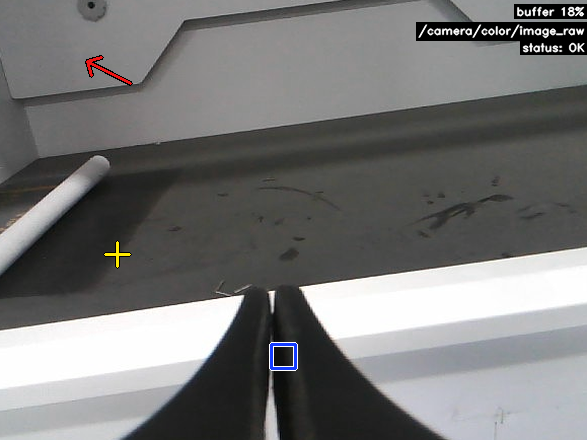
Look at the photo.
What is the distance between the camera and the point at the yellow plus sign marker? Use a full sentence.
The range from the camera to the point at the yellow plus sign marker is 21.4 inches.
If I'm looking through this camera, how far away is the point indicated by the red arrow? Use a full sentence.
The point indicated by the red arrow has a depth from the camera of 38.4 inches.
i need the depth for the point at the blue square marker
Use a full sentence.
Measured from the camera, the point at the blue square marker is 3.7 inches away.
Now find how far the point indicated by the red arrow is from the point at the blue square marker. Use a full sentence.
The Euclidean distance from the point at the blue square marker to the point indicated by the red arrow measures 40.6 inches.
